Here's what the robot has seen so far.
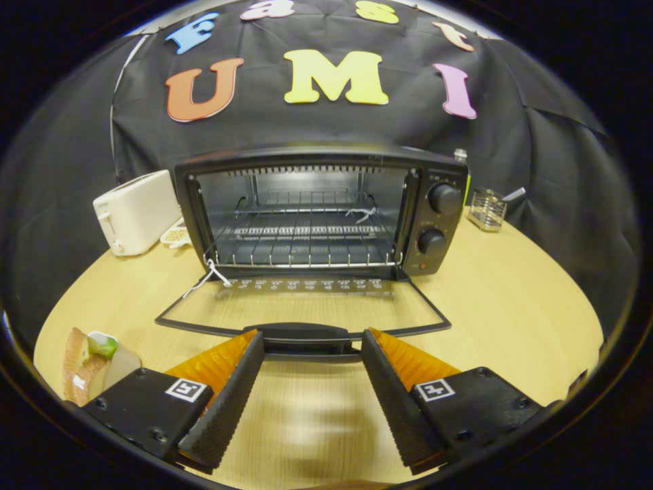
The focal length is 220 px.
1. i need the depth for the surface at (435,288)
Approx. 0.289 meters
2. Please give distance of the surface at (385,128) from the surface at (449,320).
Approx. 0.652 meters
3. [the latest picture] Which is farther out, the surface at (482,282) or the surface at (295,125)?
The surface at (295,125)
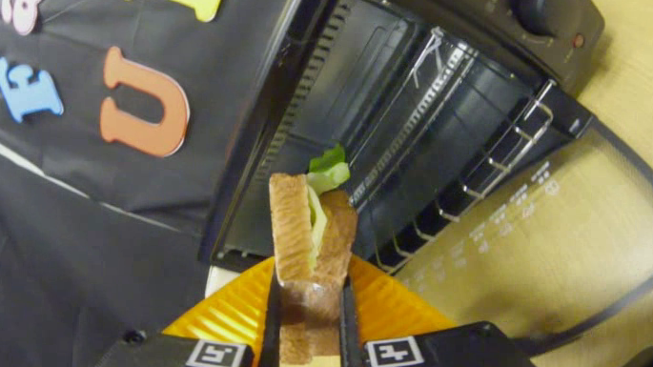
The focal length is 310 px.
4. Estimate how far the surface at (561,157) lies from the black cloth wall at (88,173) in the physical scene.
Approx. 1.139 meters
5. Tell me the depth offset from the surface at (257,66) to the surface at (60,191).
Approx. 0.193 meters
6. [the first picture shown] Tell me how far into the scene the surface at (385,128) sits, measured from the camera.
Approx. 0.607 meters
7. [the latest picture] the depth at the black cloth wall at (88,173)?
Approx. 0.807 meters
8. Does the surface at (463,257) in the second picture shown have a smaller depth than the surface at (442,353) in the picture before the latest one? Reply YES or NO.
NO
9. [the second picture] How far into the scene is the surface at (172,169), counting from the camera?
Approx. 0.816 meters
